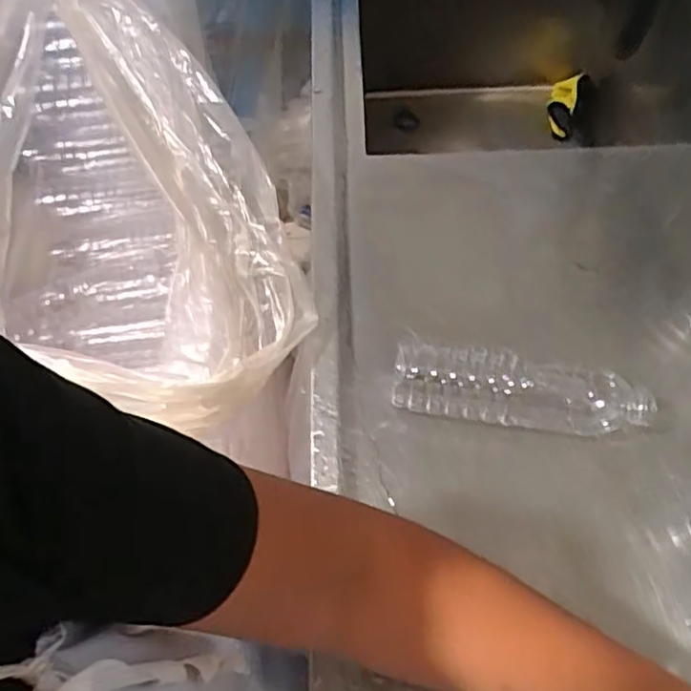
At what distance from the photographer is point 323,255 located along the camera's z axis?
0.601m

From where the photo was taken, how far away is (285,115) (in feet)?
5.119

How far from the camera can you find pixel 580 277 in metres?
0.611

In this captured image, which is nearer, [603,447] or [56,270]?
[603,447]

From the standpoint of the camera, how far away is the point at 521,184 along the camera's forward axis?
27.91 inches

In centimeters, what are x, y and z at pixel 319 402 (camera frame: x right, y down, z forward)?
(-2.2, 4.8, 55.6)

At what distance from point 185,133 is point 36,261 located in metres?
0.346

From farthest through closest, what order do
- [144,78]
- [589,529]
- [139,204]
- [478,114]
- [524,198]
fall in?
[478,114] > [139,204] > [524,198] > [144,78] > [589,529]

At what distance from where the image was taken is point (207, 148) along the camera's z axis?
1.966 feet

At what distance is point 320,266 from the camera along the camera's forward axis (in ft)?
1.953

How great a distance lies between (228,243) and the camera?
0.608 meters

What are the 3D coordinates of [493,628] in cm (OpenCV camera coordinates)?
(7.5, 14.3, 32.9)

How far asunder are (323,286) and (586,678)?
37.1cm

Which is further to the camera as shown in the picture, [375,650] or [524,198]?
[524,198]

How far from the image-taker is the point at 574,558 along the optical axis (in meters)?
0.491

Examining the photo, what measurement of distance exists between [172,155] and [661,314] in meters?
0.486

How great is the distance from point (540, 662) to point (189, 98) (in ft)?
1.752

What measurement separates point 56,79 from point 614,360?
2.245 feet

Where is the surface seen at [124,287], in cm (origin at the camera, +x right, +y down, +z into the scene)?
(-26.1, -6.8, 77.2)

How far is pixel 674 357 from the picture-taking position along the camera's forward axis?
24.32 inches

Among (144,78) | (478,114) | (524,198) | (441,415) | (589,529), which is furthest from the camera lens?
(478,114)

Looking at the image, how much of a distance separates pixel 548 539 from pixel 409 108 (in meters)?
0.950

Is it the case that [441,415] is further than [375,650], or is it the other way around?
[441,415]
